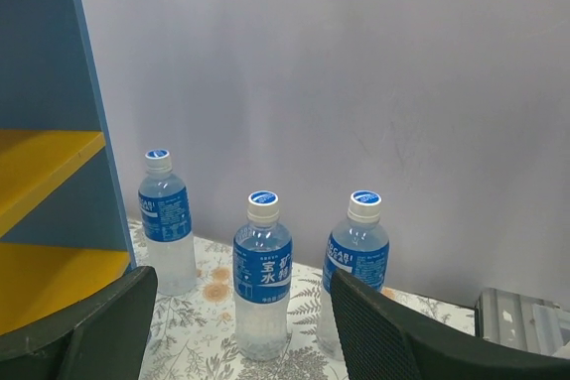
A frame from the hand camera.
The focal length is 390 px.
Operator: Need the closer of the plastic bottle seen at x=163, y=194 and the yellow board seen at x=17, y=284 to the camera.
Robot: yellow board
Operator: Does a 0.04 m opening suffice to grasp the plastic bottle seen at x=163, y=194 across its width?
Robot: no
